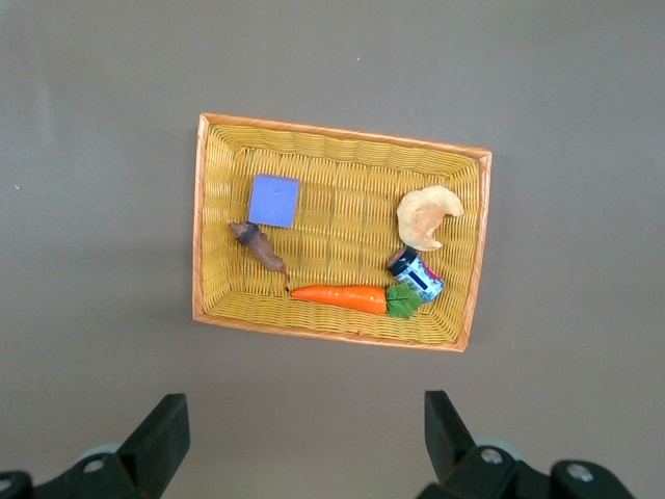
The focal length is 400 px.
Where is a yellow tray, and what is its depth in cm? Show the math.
Pixel: (473, 250)
Edges: (193, 217), (484, 253)
Span in pixels = √((484 - 193)² + (253 - 217)²) = 293 px
Physical span ≈ 39.4 cm
Depth = focal length × physical span / span in pixels = 400 × 39.4 / 293 = 53.8 cm
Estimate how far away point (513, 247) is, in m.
0.608
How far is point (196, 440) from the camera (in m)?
0.638
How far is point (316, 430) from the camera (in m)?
0.639
